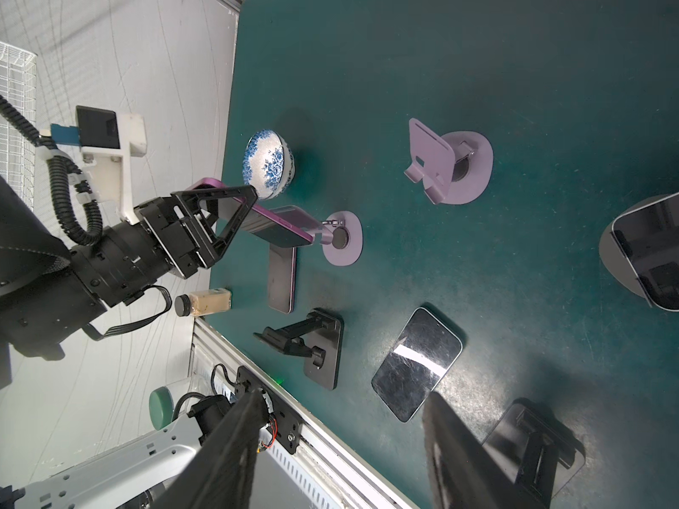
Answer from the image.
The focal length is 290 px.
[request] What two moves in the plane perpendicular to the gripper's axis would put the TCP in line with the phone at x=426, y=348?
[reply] The gripper should go 11.6 centimeters to the right and 18.9 centimeters down.
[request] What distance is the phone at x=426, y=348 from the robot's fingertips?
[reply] 31.0 centimeters in a straight line.
